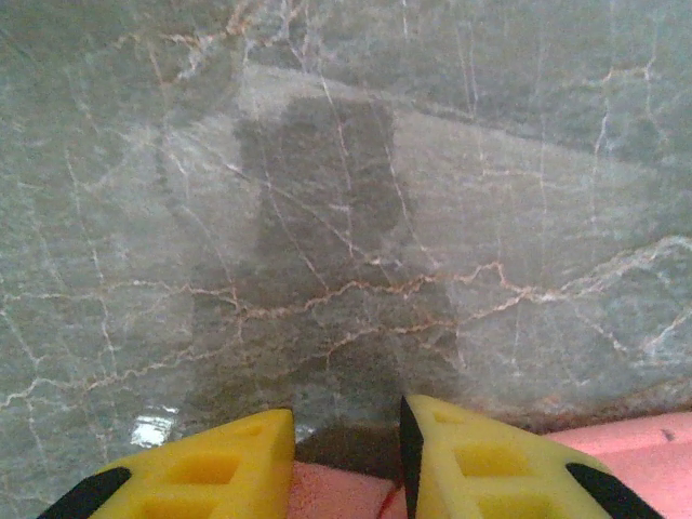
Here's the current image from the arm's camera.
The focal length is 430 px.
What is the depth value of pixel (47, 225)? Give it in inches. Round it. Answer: approx. 3 in
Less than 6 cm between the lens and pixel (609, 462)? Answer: no
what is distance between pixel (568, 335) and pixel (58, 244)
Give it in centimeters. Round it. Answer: approx. 11 cm
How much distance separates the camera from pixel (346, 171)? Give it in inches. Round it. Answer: approx. 3 in
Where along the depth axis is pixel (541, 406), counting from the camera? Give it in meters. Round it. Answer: approx. 0.10 m
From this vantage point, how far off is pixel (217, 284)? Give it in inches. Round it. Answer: approx. 3 in
